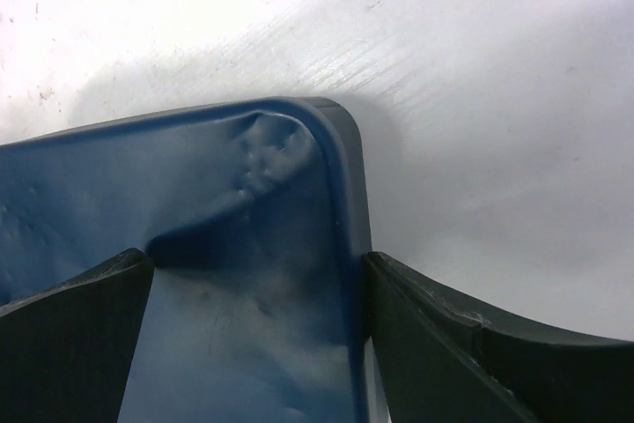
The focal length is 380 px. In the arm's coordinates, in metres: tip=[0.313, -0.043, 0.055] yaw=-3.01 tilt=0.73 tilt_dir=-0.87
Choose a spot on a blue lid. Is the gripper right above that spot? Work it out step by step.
Blue lid: at (221, 187)
Spot straight below the gripper: (253, 257)
Error right in the image ≈ -0.004 m
Error up in the image ≈ 0.031 m
Image right, in the arm's axes = (cos(yaw), sin(yaw)) = (cos(-3.01), sin(-3.01)) = (-0.991, -0.131)
Image up, in the arm's axes = (-sin(yaw), cos(yaw)) = (0.131, -0.991)
Move = error right * image right + error up * image up = -0.004 * (-0.991, -0.131) + 0.031 * (0.131, -0.991) = (0.008, -0.030) m
Target = tip + move = (0.313, -0.043) + (0.008, -0.030) = (0.321, -0.073) m
Length of the move = sqrt(0.008^2 + (-0.030)^2) = 0.031 m
Lined up (within 0.02 m)? 0.031 >= 0.02, so no
